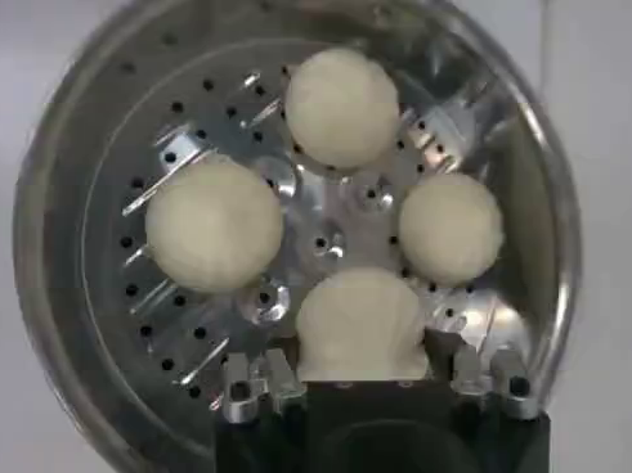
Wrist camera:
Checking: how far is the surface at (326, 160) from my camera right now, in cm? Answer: 26.9 cm
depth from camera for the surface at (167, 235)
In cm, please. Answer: 21.9 cm
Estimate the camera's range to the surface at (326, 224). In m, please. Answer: 0.280 m
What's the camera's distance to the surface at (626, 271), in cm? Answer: 51.5 cm
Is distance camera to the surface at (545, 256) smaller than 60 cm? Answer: yes
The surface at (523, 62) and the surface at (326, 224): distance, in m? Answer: 0.421 m
